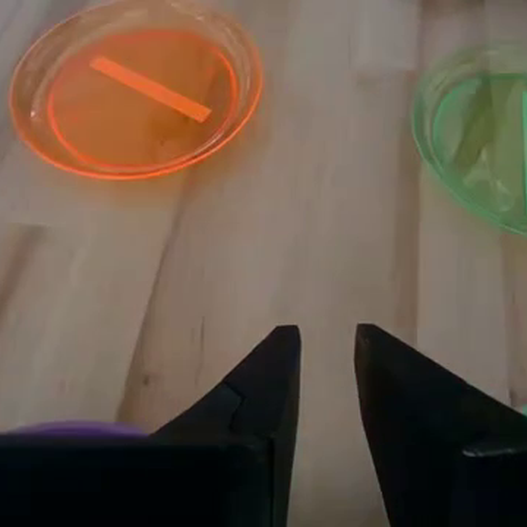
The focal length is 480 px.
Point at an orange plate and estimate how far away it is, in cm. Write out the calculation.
Position in the image: (136, 82)
Endpoints: (10, 90), (259, 90)
Size in pixels = 259 - 10 = 249 px
Real size ≈ 16.6 cm
Distance = focal length · real size / size in pixels = 480 · 16.6 / 249 = 32.0 cm
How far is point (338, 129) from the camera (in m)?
0.306
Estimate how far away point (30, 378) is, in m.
0.233
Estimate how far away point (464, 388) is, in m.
0.074
